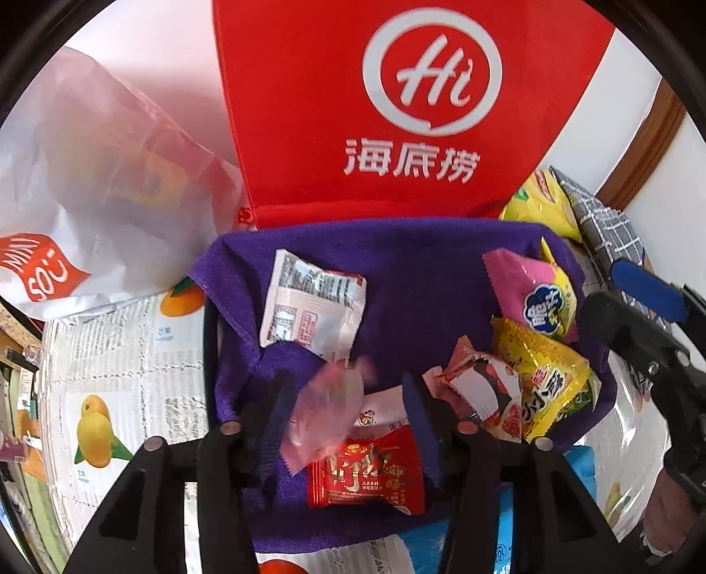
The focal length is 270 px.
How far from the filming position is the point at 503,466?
0.205 feet

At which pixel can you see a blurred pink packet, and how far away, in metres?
(329, 417), 0.134 metres

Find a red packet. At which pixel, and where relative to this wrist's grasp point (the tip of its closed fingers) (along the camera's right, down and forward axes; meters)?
(369,473), offset (0.012, 0.055, -0.004)

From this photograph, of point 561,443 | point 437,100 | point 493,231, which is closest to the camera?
point 437,100

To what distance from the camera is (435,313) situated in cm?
20.5

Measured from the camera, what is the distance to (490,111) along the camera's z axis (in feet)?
0.385

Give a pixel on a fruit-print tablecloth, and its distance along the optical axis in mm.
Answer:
(124,353), 166 mm

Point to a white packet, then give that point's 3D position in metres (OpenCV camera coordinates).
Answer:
(316,309), at (-0.020, 0.002, 0.172)

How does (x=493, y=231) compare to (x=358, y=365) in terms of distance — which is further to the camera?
(x=493, y=231)

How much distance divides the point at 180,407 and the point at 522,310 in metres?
0.258

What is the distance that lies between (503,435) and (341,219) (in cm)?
17.8

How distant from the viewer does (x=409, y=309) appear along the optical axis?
0.204 meters

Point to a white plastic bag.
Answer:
(88, 199)

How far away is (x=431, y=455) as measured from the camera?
0.239ft

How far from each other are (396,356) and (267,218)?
136 millimetres

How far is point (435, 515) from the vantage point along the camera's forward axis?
113mm

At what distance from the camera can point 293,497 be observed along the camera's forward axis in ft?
0.454

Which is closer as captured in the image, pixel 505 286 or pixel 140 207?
pixel 140 207

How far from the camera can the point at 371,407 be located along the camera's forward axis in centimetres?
15.9

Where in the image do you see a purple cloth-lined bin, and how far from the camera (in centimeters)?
[419, 274], 21.8 centimeters

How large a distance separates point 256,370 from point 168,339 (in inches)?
3.14

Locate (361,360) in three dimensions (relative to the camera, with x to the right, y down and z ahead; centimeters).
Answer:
(0.9, 3.7, 18.3)

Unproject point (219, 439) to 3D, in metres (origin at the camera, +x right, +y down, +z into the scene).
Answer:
(-0.039, 0.040, 0.069)
